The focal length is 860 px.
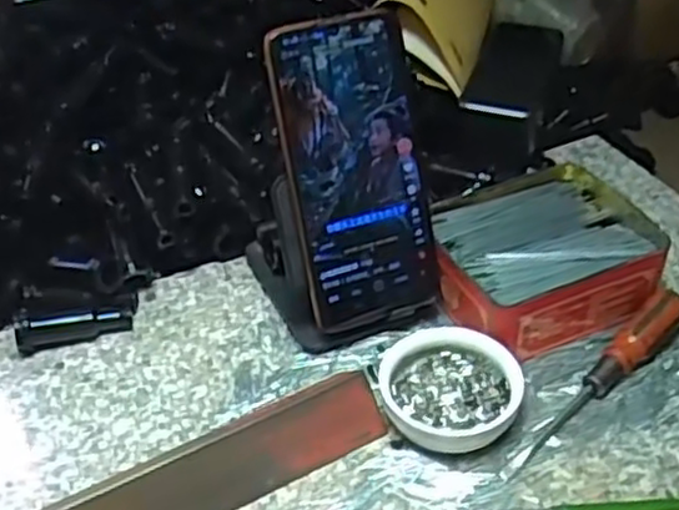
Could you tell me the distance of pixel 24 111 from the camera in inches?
22.21

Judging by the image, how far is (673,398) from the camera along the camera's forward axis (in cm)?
47.0

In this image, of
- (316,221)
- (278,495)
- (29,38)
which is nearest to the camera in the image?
(278,495)

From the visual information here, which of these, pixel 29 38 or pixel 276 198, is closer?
pixel 276 198

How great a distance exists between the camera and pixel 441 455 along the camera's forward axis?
0.44 meters

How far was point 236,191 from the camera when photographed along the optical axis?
22.58 inches

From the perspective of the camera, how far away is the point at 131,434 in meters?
0.47

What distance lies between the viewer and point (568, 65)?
2.447 feet

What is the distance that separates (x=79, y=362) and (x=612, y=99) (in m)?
0.50

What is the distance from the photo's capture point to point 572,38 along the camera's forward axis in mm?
732

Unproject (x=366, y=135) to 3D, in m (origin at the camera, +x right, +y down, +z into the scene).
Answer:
(0.015, -0.066, 0.476)

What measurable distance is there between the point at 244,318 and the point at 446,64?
0.796 feet

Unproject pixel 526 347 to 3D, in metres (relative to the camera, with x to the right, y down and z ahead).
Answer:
(0.105, 0.052, 0.485)

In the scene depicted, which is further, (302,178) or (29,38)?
(29,38)

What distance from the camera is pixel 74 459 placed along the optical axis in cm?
45.3

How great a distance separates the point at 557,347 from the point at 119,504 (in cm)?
25.5

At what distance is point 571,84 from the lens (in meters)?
0.74

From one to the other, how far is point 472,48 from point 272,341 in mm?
306

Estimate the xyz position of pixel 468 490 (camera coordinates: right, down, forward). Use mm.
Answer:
(64, 116, 426)

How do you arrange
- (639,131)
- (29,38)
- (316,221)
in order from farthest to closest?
(639,131) > (29,38) > (316,221)

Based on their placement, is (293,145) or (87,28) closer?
(293,145)

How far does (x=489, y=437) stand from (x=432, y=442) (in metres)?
0.03

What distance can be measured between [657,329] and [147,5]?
418 millimetres
